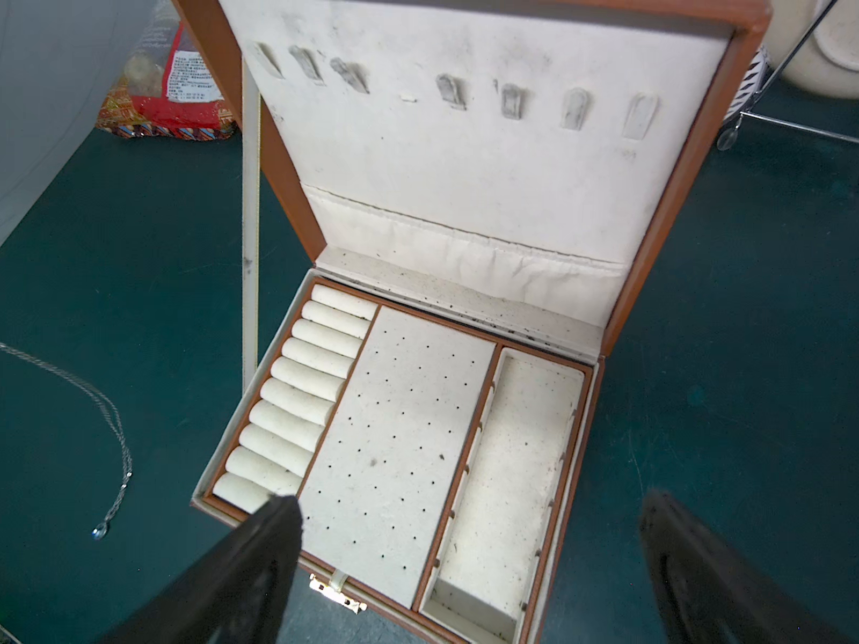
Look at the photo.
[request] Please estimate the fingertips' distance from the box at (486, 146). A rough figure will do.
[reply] I'd put it at 16cm.
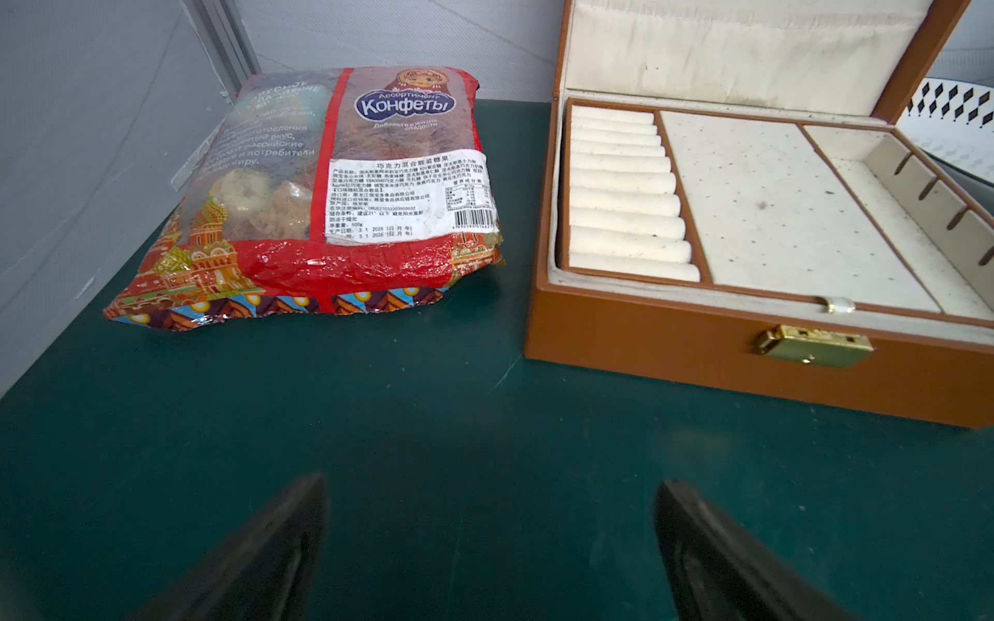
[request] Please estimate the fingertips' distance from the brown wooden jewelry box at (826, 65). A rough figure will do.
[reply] I'd put it at 33cm.
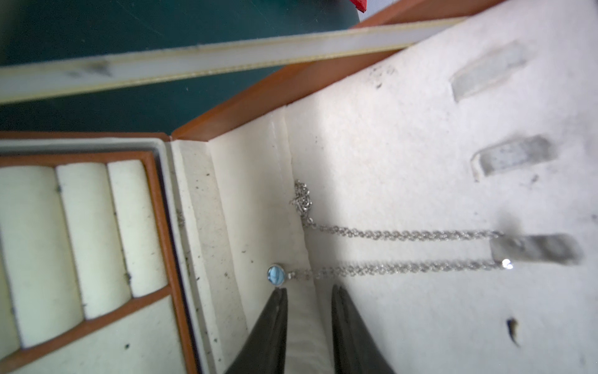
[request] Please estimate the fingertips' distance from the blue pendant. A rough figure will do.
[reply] I'd put it at 2cm.
